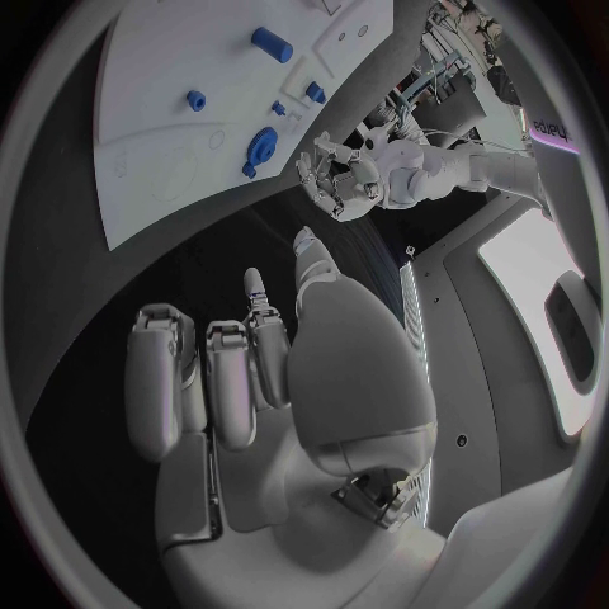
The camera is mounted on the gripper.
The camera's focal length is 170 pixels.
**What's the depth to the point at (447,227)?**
211.9cm

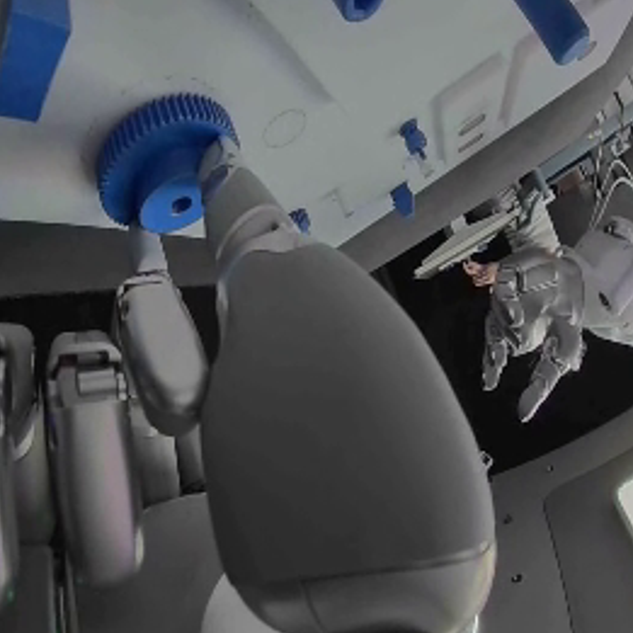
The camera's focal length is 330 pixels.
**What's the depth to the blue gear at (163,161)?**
10.3cm

